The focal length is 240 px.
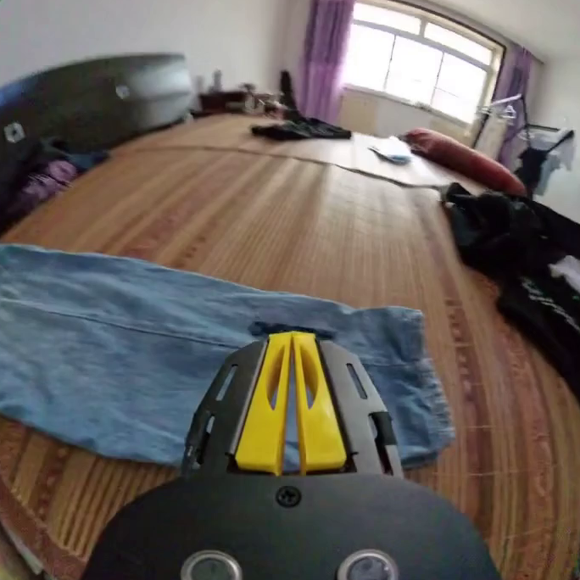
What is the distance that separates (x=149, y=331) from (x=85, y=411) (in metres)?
0.113

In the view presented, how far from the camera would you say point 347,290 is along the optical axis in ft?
1.095

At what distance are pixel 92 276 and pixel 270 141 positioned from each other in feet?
2.722

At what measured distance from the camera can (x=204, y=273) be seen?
0.332m

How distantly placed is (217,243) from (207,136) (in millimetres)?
842

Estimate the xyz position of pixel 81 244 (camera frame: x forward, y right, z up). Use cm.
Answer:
(36.7, -41.2, 9.8)

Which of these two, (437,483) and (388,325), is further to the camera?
(388,325)

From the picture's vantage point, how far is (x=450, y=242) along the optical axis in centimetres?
44.4

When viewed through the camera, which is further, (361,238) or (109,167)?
(109,167)

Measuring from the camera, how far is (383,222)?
1.580ft

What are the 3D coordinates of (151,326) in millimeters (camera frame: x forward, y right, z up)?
(246, -159, -40)

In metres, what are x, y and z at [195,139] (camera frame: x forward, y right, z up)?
(0.863, -0.394, 0.640)

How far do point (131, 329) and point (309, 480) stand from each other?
0.889ft

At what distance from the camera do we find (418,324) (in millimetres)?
263

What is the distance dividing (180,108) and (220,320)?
1957 mm

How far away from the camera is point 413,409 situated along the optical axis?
20.4 cm

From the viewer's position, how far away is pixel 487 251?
1.242ft

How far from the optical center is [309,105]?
9.817ft

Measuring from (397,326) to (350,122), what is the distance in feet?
12.842

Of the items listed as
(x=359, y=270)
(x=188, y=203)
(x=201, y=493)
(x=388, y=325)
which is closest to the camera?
(x=201, y=493)

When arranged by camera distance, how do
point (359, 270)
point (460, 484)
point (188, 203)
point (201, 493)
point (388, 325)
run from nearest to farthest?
1. point (201, 493)
2. point (460, 484)
3. point (388, 325)
4. point (359, 270)
5. point (188, 203)

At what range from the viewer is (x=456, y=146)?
89.0 centimetres

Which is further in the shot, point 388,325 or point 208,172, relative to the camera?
point 208,172
